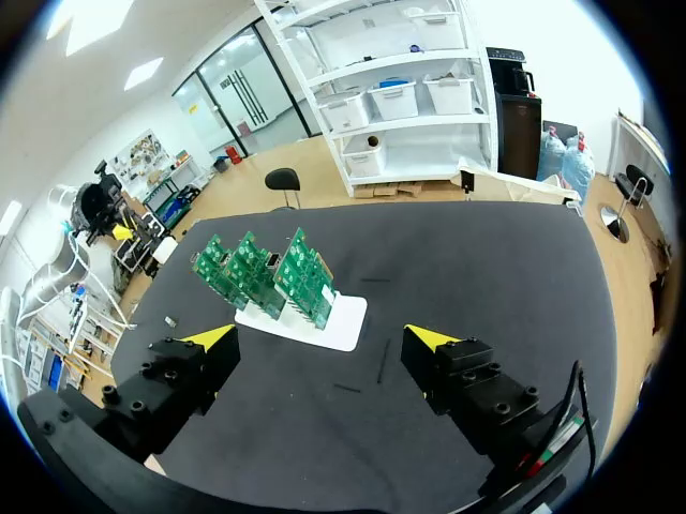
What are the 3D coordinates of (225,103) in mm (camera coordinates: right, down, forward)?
(-1872, -2673, 3174)

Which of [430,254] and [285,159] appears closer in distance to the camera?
[430,254]

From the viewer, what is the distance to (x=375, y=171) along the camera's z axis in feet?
5.135

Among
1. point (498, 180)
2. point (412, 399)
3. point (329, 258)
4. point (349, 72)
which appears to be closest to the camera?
point (412, 399)

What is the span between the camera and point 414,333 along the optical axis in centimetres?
9.6

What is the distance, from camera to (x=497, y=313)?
21.7 centimetres

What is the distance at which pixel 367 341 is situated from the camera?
0.270m

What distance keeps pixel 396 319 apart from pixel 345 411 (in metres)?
0.134

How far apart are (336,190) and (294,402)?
1872 mm

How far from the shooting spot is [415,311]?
27.2cm

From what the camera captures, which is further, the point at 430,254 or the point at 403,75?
the point at 403,75

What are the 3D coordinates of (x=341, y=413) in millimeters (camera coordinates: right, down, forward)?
(15, 193, 214)

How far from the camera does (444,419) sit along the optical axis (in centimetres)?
16.6

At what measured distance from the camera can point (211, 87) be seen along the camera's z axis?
114.89 inches

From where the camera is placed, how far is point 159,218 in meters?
2.700

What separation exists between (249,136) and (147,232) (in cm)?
275.0

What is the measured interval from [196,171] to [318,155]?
290.9 cm

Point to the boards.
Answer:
[269,273]
